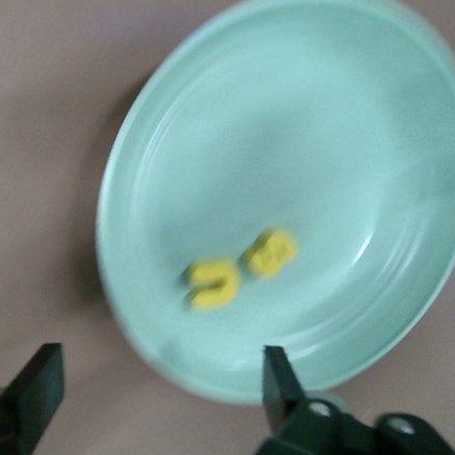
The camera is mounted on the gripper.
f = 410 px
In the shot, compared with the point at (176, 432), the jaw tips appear higher.
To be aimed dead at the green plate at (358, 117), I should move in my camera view up.
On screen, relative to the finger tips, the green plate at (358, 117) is higher.
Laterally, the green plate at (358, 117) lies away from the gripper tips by 10 cm to the right.
